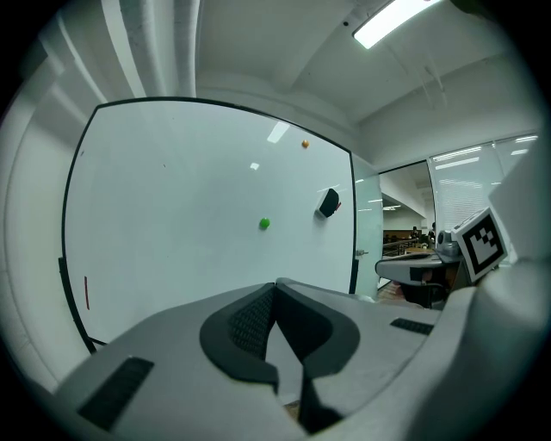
Query: Looking at this photo, what's the depth of point (371, 139)?
a) 1.058 m
b) 0.564 m
c) 3.720 m
d) 1.984 m
Result: d
Query: I want to know how far point (237, 135) is from the camera.
a) 0.367 m
b) 0.639 m
Result: a
Query: Could you check if point (383, 166) is closer to the camera than 1 m?
a) Yes
b) No
Result: b
Query: camera to point (322, 198) distance pls
a) 0.489 m
b) 0.871 m
Result: a
Query: Tell me how far into the scene point (234, 280) sits, measured from the camera.
a) 0.353 m
b) 1.042 m
c) 0.507 m
d) 0.727 m
Result: a
Query: What distance separates point (158, 246) from the camera?
a) 0.134 m
b) 0.032 m
c) 0.274 m
d) 0.066 m
Result: c
Query: distance camera point (207, 222)
a) 0.078 m
b) 0.161 m
c) 0.331 m
Result: c
